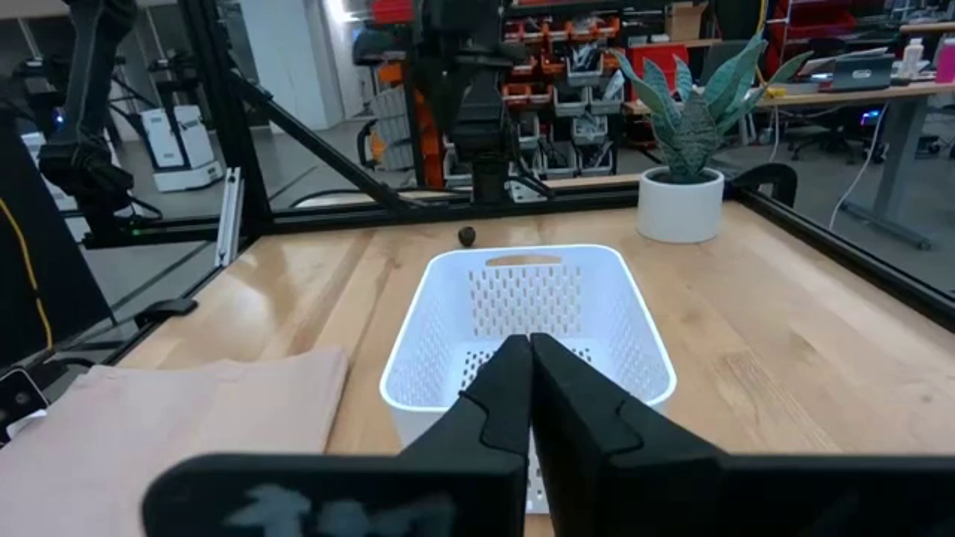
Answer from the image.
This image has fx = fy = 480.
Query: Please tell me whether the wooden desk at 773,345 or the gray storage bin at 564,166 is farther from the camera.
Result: The gray storage bin
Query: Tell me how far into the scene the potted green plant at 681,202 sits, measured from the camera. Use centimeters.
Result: Roughly 59.5 cm
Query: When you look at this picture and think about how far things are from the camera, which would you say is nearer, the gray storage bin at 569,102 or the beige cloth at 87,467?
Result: The beige cloth
